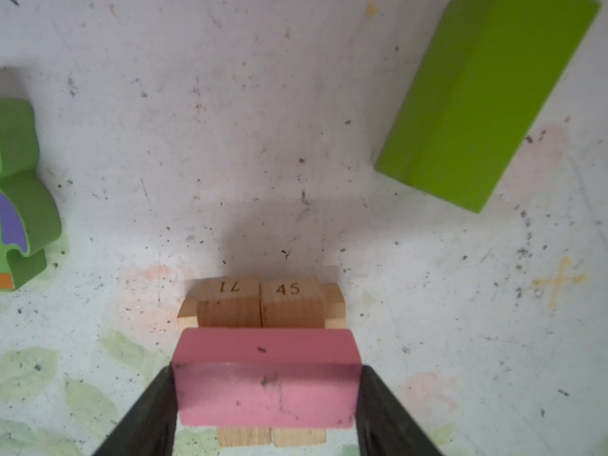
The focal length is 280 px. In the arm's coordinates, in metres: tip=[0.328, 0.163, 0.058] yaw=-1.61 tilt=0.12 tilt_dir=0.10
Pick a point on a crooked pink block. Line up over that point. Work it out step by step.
Crooked pink block: pixel (254, 378)
Spot straight below the gripper: (263, 382)
Offset right in the image ≈ -0.003 m
Offset up in the image ≈ 0.005 m
Image right, in the arm's axes = (cos(yaw), sin(yaw)) = (cos(-1.61), sin(-1.61)) = (-0.039, -0.999)
Image up, in the arm's axes = (-sin(yaw), cos(yaw)) = (0.999, -0.039)
Move = offset right × image right + offset up × image up = -0.003 × (-0.039, -0.999) + 0.005 × (0.999, -0.039) = (0.005, 0.003) m
New position = tip + move = (0.328, 0.163) + (0.005, 0.003) = (0.333, 0.166) m
Length of the move = √(0.005² + 0.003²) = 0.006 m
Already lined up (within 0.02 m)? 0.006 < 0.02, so yes
